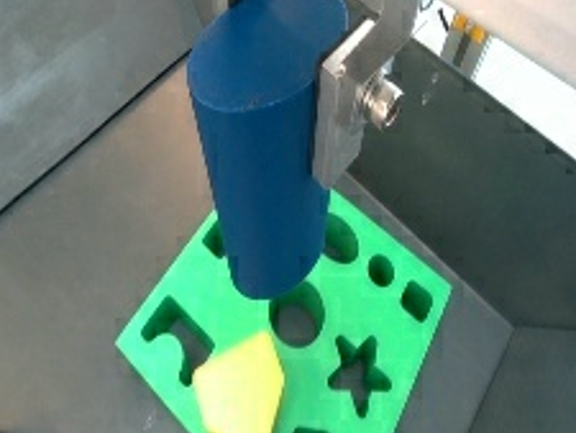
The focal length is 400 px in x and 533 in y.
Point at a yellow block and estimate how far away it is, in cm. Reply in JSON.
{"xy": [239, 390], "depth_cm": 29.9}
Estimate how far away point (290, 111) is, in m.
0.118
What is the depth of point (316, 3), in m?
0.142
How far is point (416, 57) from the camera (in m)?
0.398
